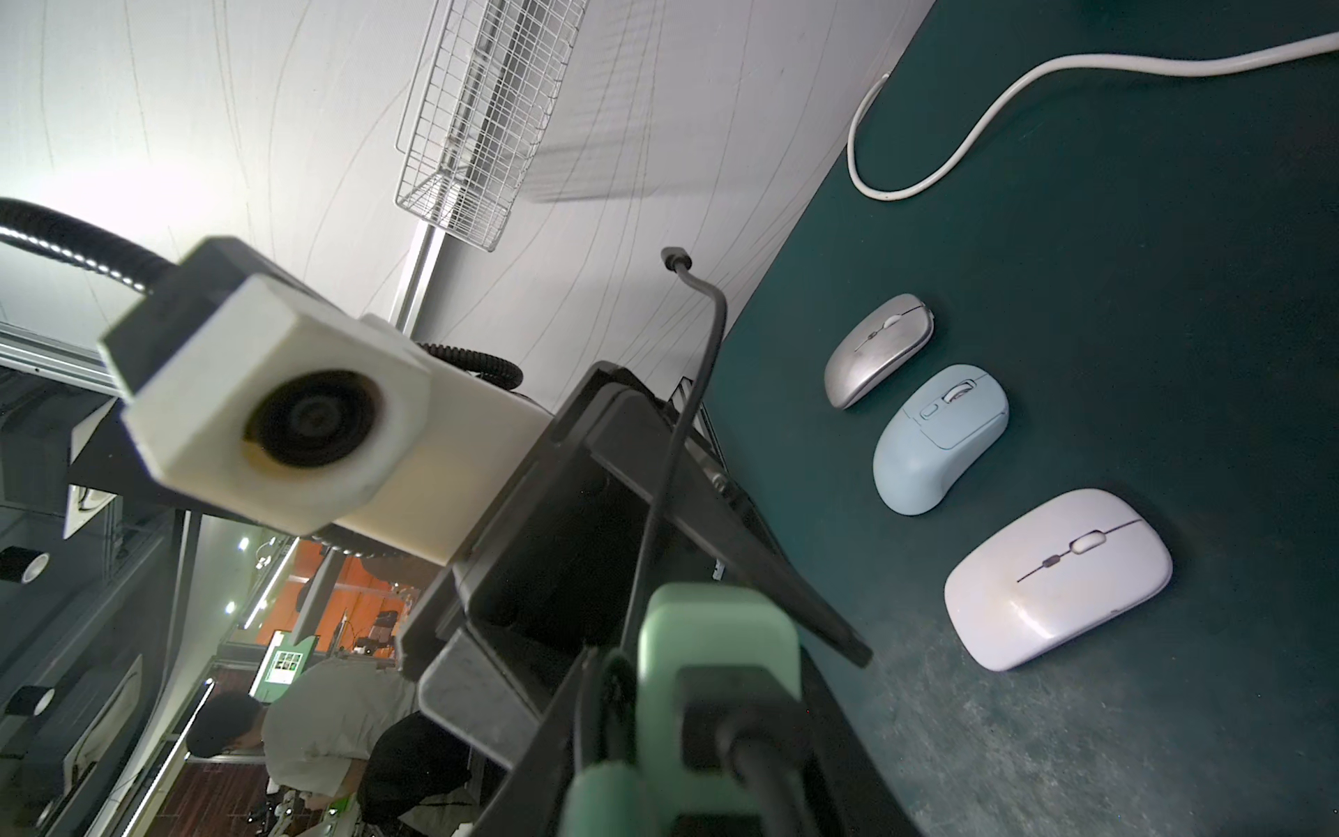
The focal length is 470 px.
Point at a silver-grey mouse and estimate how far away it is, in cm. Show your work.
Location: (890, 335)
Edge pixels: (856, 326), (892, 371)
Size in the image = sqrt((892 - 856)^2 + (371 - 326)^2) = 58 px
Actual size: about 5.3 cm
Depth = focal length * actual size / size in the image = 470 * 5.3 / 58 = 42.9 cm
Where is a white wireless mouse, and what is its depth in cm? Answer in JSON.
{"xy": [1076, 562], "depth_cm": 24.0}
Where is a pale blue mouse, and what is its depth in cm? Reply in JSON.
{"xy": [950, 420], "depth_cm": 31.3}
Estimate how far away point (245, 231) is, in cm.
54.3
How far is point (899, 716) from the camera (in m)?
0.31
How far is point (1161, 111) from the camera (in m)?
0.30
